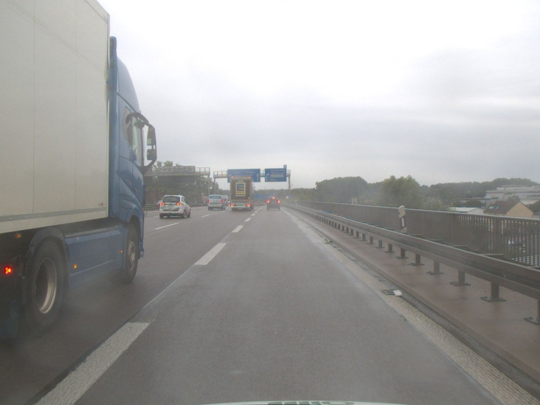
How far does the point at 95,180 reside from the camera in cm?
770

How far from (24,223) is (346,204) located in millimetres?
24817

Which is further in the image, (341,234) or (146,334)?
(341,234)

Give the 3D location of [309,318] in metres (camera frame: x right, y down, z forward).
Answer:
(0.51, 1.44, 7.09)

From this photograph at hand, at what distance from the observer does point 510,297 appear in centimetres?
751

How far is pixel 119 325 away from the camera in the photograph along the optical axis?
6.78 metres

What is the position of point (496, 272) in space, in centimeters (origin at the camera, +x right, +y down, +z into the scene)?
(287, 85, 685)

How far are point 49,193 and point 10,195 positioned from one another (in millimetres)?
904

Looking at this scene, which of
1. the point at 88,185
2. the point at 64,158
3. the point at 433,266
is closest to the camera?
the point at 64,158

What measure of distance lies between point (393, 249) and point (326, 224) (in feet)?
45.6

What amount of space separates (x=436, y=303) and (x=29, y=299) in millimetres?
5214

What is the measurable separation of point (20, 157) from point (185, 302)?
11.9 feet

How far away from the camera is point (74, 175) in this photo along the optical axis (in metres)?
6.65

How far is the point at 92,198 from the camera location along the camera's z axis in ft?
24.6

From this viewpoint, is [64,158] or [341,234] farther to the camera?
[341,234]

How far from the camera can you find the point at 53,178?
6.01 meters

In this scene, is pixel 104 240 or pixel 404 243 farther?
pixel 404 243

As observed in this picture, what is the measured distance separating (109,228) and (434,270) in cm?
610

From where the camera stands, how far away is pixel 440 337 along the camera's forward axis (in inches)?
238

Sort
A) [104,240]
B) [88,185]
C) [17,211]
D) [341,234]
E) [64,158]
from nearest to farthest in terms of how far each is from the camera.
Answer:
[17,211]
[64,158]
[88,185]
[104,240]
[341,234]

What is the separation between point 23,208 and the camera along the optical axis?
208 inches

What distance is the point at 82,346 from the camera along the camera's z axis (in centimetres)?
582

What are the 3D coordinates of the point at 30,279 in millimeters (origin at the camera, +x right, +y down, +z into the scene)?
(-2425, 744, 5576)
